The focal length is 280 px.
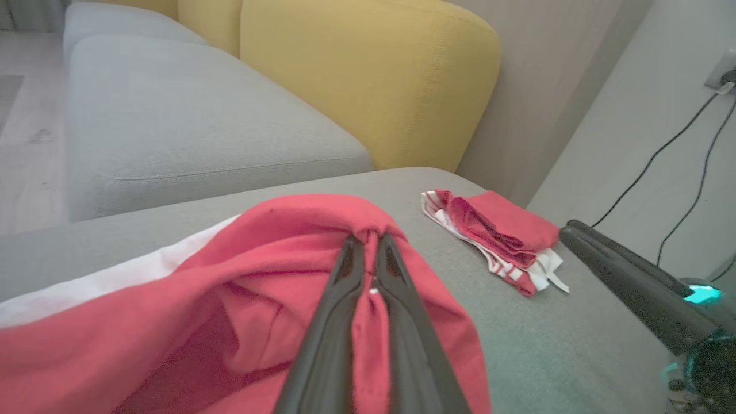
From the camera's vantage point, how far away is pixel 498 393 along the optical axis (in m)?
0.21

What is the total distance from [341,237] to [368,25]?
764 millimetres

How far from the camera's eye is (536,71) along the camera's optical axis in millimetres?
700

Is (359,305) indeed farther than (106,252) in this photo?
No

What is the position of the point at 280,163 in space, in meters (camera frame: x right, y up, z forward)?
(-0.163, 0.105, 0.526)

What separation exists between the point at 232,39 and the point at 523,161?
1386 millimetres

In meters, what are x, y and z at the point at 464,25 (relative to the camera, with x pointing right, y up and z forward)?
(0.208, 0.418, 0.594)

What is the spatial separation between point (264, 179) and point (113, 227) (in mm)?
264

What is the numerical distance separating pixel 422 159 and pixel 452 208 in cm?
39.5

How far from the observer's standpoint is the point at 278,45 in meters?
1.02

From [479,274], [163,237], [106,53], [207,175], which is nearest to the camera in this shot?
[163,237]

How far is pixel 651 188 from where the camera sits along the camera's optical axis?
2.435ft

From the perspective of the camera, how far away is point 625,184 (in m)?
0.79

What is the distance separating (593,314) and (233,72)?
102.8 cm

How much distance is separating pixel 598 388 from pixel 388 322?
0.30m

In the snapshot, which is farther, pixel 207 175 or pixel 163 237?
pixel 207 175

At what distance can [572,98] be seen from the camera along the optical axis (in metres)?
0.68

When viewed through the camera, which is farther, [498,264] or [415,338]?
[498,264]

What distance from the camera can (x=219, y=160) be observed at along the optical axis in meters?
0.47

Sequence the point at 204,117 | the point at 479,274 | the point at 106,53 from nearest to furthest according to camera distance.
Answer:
the point at 479,274 < the point at 204,117 < the point at 106,53

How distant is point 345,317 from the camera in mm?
70

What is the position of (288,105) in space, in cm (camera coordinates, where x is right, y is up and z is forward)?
(-20.3, 29.3, 72.0)

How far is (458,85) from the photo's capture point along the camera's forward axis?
0.65 metres
